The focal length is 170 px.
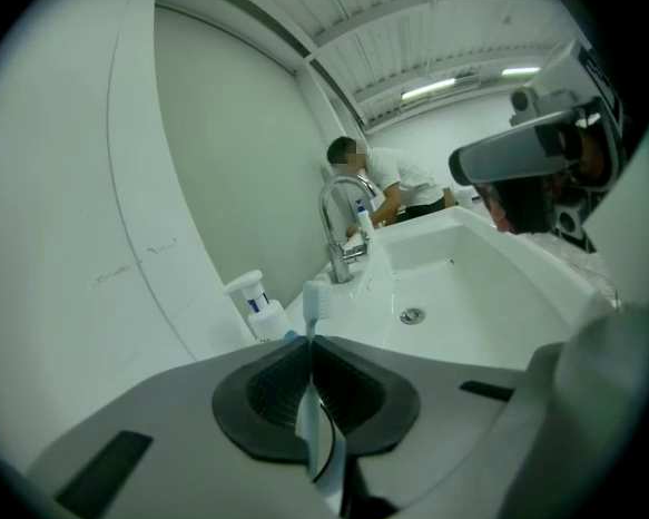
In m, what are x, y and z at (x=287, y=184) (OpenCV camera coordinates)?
(-0.165, -0.346, 0.718)

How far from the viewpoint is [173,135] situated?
0.938ft

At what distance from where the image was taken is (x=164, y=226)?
166 millimetres

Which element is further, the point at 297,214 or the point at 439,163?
the point at 439,163

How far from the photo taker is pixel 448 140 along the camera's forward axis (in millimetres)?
3019

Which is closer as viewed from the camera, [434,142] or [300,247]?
[300,247]

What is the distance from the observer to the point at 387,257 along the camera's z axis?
621 millimetres

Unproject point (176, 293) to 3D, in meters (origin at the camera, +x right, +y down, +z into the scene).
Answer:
(-0.190, 0.045, 0.168)

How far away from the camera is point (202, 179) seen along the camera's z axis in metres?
0.364

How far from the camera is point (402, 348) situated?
12.89 inches

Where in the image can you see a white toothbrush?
[312, 309]

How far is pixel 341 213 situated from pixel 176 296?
1.222 m

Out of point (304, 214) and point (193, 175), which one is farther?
point (304, 214)

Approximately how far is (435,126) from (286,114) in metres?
4.218

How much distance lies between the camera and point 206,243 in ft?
1.172

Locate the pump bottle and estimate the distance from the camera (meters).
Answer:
(253,302), 0.196 meters

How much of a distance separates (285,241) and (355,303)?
38.6 cm

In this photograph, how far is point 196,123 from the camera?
348mm

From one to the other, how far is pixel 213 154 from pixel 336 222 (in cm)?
85.7
